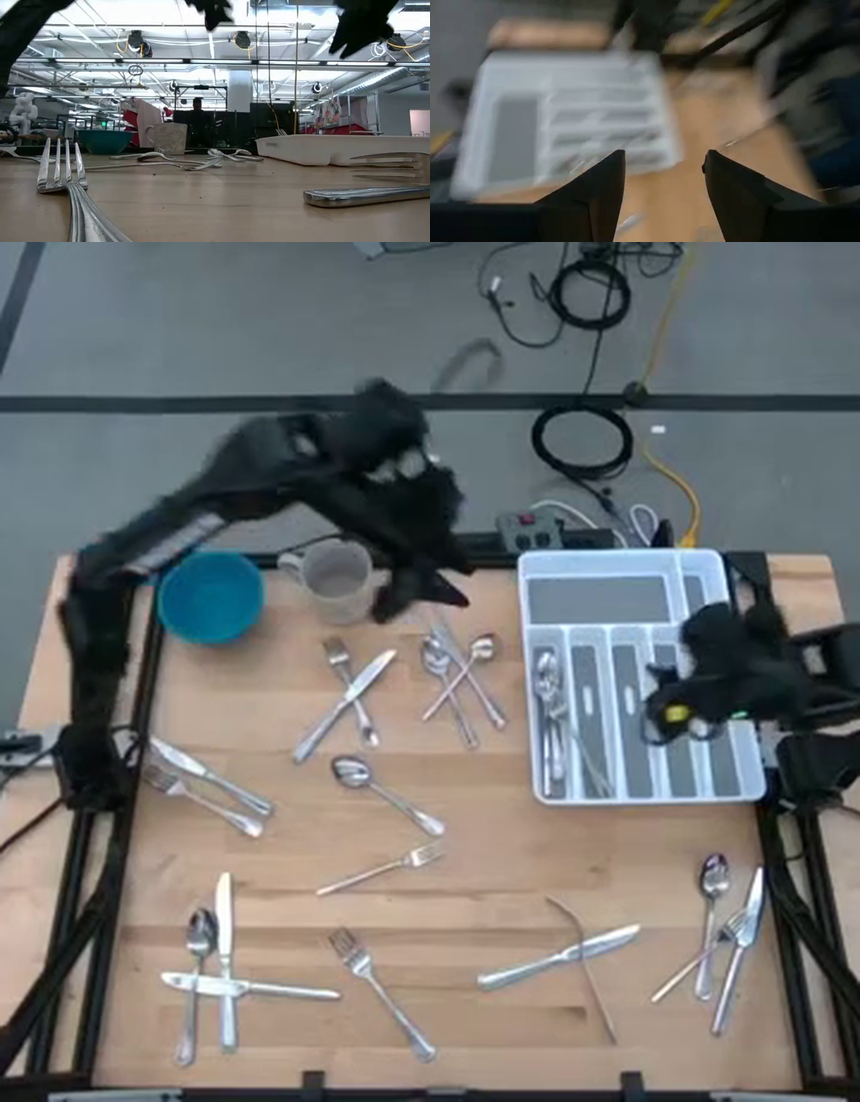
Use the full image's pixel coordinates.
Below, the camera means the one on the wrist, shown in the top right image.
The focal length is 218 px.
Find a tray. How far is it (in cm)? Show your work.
Location: (564, 121)
Edge pixels: (464, 127), (668, 97)
Span in the image = √((668 - 464)² + (127 - 97)²) = 206 px
True span ≈ 43.6 cm
Distance = focal length × true span / span in the image = 218 × 43.6 / 206 = 46.1 cm
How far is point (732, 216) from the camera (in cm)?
8.2
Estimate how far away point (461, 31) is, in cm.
159.2
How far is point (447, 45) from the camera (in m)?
1.507
